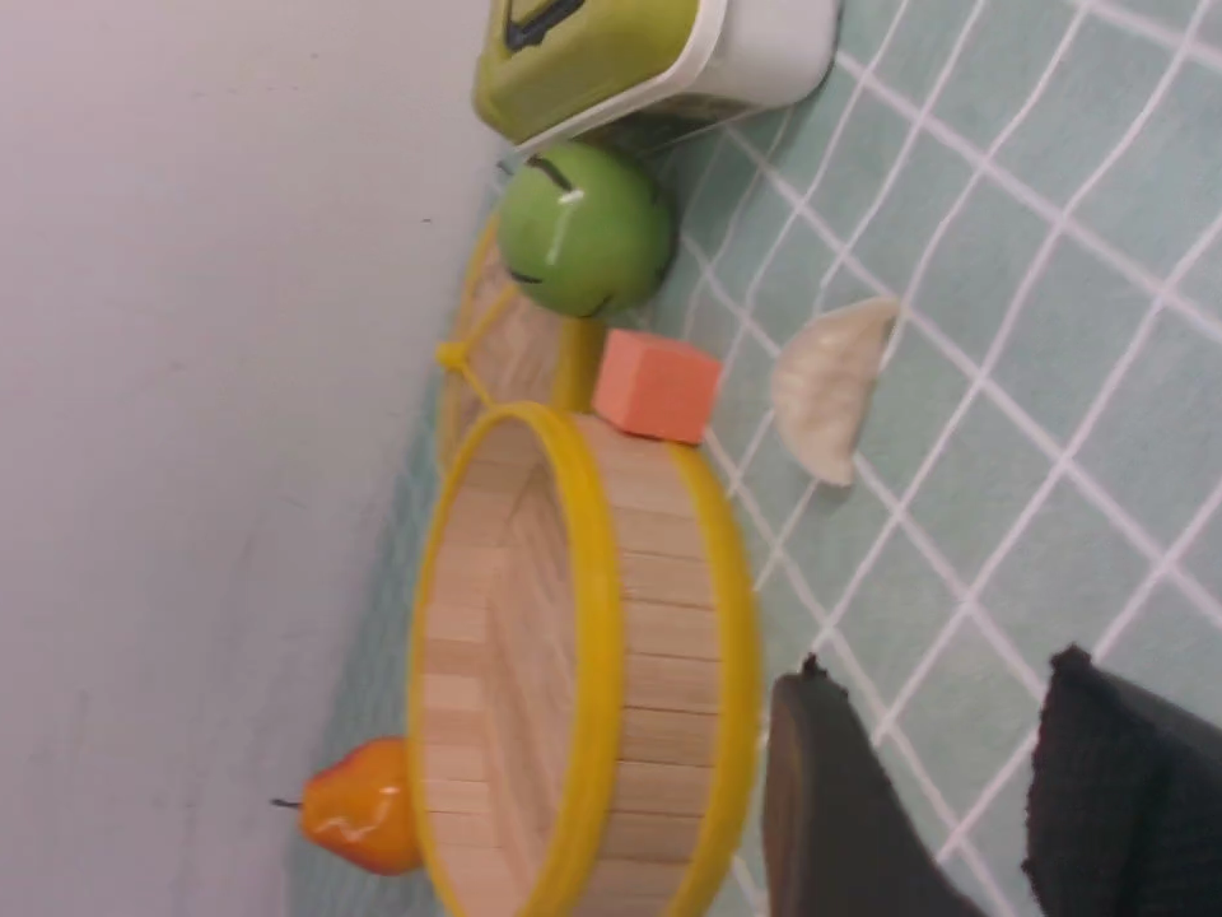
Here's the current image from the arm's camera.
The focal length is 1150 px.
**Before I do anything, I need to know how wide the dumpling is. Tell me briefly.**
1.2 inches wide.

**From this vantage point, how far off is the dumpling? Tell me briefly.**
Roughly 14.1 inches.

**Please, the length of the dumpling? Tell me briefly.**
2.0 inches, roughly.

